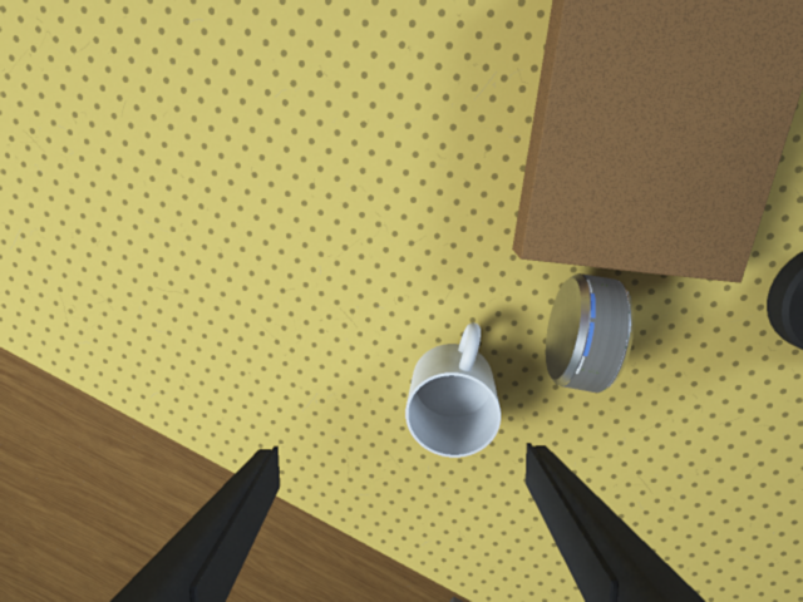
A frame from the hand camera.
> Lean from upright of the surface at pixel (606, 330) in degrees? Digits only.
68
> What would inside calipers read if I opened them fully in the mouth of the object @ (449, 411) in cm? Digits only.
7
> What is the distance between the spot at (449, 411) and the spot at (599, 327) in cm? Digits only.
17
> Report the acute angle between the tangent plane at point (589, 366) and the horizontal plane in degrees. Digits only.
15
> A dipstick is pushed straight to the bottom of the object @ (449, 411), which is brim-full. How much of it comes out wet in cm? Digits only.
6
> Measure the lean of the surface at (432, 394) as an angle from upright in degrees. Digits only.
90
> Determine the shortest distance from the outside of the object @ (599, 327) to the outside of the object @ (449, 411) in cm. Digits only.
4
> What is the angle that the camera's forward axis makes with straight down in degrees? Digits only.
17
